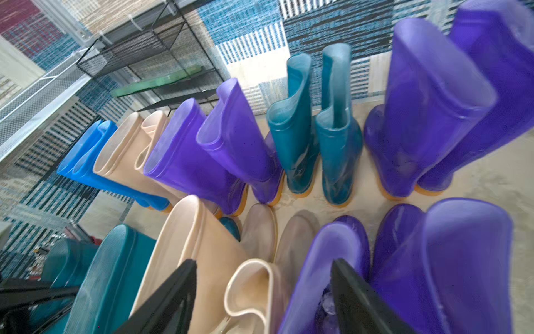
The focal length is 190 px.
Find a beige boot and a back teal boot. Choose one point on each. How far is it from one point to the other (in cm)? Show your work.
Beige boot: pixel (193, 237), depth: about 20.6 cm
Back teal boot: pixel (338, 128), depth: about 22.6 cm
Gap in the image plane: about 20.3 cm
Depth gap = 22.6 - 20.6 = 2.0 cm
Total distance = sqrt(gap in the image plane^2 + depth gap^2) = sqrt(20.3^2 + 2.0^2) = 20.4 cm
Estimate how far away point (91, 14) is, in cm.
56.3
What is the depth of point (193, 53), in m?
0.605
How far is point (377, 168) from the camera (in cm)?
43.2
